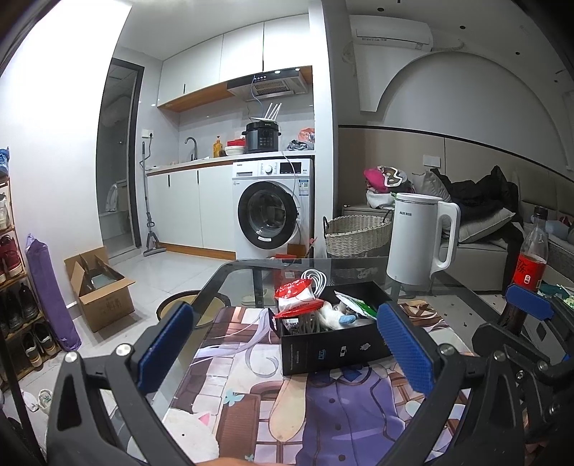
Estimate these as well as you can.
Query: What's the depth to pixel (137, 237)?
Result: 200.0 centimeters
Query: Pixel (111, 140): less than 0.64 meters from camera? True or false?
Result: false
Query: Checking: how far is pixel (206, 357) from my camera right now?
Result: 27.6 centimeters
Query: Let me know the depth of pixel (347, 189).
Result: 188.8 centimeters
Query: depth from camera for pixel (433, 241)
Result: 44.9 centimeters
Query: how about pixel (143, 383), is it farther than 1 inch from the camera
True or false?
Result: true
